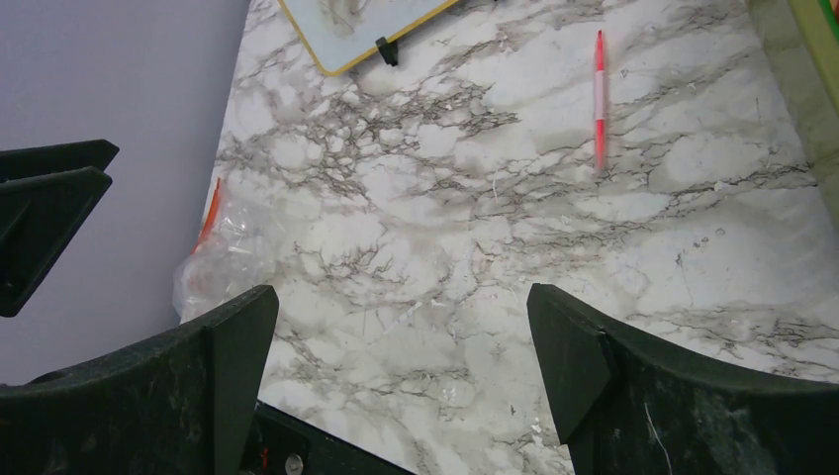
so is the thin red-pink pen left of the tool tip or what
Answer in JSON.
Answer:
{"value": false}
Advance the TCP 10 centimeters along its approach direction: would it remain short of the thin red-pink pen? Answer in JSON.
Answer:
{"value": true}
